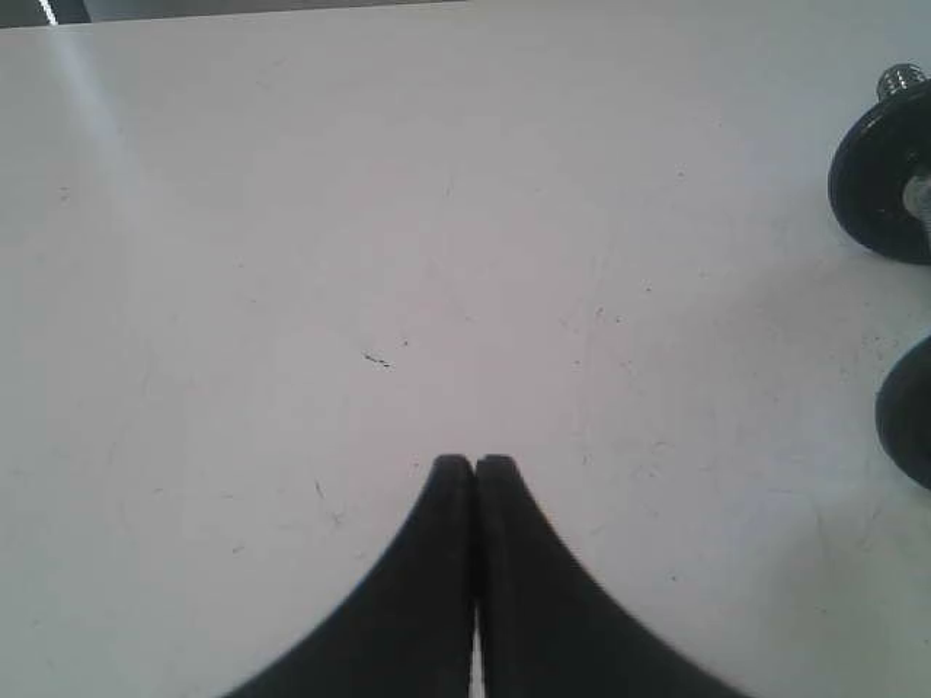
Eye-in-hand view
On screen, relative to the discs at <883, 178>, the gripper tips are lower.
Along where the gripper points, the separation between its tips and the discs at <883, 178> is 235 millimeters.
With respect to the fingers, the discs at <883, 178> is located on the right.
